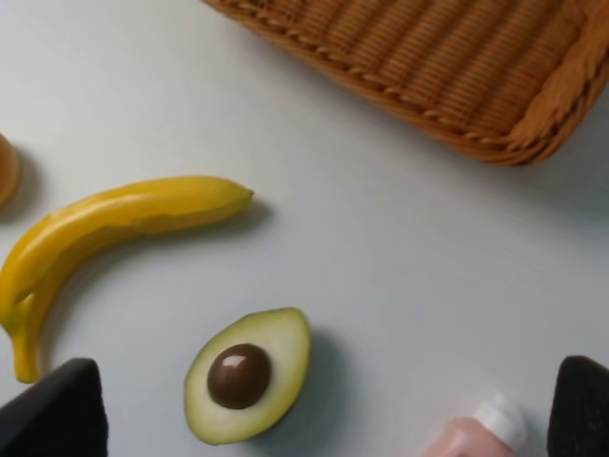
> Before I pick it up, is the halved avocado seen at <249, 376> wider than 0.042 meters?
Yes
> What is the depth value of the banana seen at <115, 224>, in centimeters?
About 35.7 centimeters
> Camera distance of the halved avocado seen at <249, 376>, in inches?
About 12.6 inches
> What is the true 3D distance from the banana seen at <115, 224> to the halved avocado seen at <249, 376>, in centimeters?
About 12.7 centimeters
